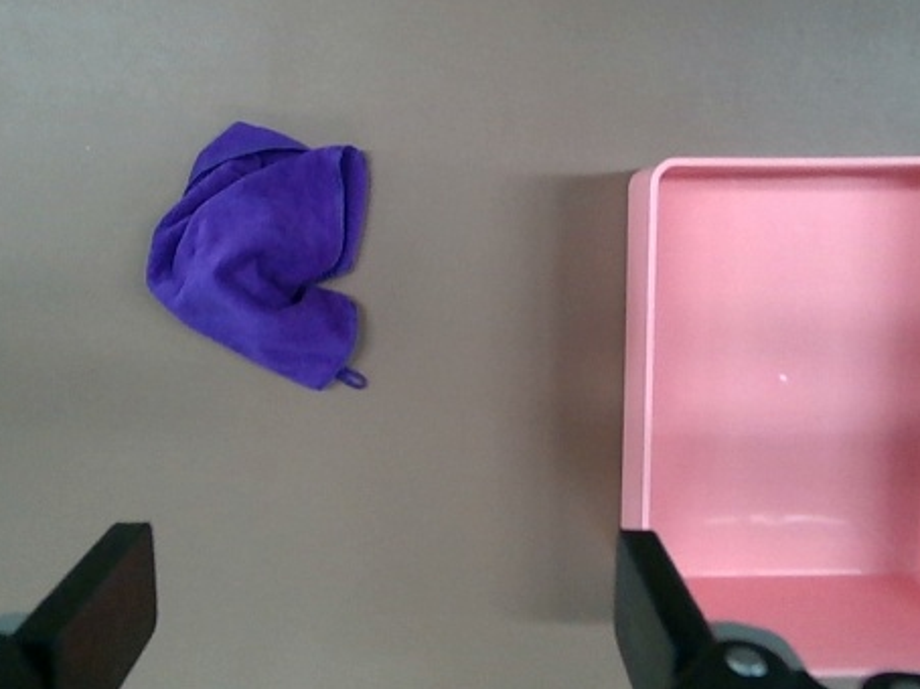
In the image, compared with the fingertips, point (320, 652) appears lower.
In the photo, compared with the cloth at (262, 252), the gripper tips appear lower.
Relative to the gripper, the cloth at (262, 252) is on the left.
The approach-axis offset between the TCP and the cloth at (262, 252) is 13.5 inches.
